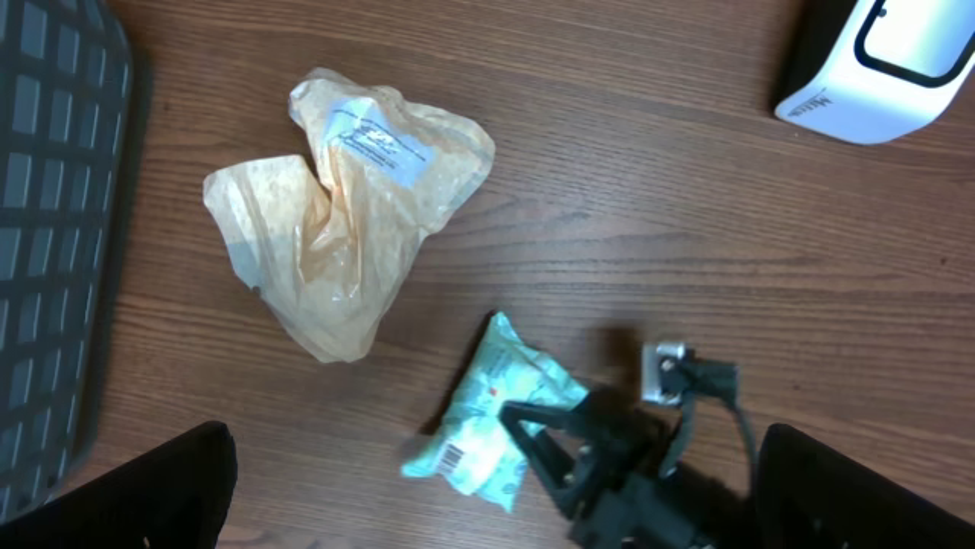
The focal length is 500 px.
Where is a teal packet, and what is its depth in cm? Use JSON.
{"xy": [473, 455], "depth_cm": 34.3}
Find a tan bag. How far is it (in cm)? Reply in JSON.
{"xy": [323, 238], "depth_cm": 30.4}
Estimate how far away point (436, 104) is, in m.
0.363
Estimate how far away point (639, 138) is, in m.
0.374
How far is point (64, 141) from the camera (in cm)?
27.5
